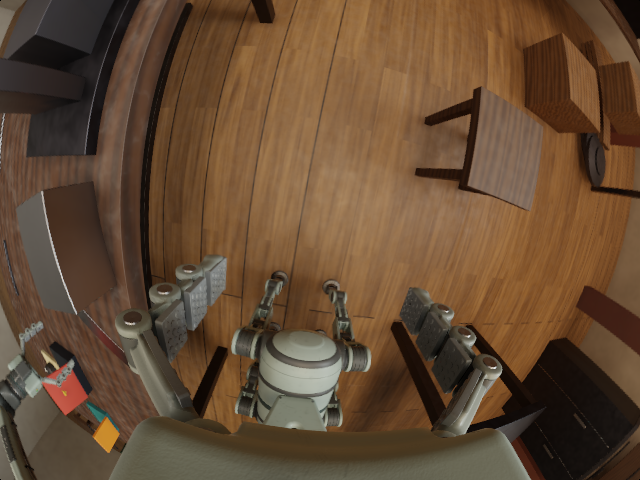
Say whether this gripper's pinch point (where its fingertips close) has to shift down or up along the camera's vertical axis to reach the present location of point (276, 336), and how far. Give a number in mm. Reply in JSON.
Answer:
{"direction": "down", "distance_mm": 256}

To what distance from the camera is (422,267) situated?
1.274 meters

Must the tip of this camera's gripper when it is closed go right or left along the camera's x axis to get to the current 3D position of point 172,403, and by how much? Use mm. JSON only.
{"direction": "left", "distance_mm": 38}

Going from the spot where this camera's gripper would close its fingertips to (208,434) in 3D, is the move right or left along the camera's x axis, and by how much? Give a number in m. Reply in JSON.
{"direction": "left", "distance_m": 0.019}

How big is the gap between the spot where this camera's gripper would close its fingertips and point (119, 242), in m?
0.391

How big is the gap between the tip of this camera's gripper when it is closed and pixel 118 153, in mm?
392

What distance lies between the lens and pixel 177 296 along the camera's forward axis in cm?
8.8

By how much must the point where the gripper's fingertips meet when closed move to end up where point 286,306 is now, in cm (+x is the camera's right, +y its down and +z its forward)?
(-18.8, 34.6, 117.2)

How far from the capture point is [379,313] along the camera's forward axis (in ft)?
4.428

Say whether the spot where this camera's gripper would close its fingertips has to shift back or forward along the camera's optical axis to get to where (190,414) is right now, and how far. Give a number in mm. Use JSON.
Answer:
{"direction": "back", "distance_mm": 100}

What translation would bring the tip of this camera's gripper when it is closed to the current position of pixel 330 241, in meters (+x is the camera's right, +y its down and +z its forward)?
(0.054, -0.023, 1.070)

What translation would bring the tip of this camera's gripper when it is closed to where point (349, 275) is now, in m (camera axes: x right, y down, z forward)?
(0.159, 0.159, 1.126)

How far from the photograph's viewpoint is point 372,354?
1444mm

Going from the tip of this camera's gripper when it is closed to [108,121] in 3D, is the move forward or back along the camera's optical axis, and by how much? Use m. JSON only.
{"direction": "forward", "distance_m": 0.113}

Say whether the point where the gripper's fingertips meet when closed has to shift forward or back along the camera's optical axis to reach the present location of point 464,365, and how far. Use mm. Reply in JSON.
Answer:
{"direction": "back", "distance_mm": 67}

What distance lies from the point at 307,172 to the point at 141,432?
1.150 metres

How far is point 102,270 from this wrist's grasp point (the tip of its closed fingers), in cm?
42.0

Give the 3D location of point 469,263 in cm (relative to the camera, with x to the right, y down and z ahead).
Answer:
(91.9, 14.5, 127.9)

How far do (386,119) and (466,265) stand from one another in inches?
38.17

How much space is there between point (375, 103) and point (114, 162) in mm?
1103
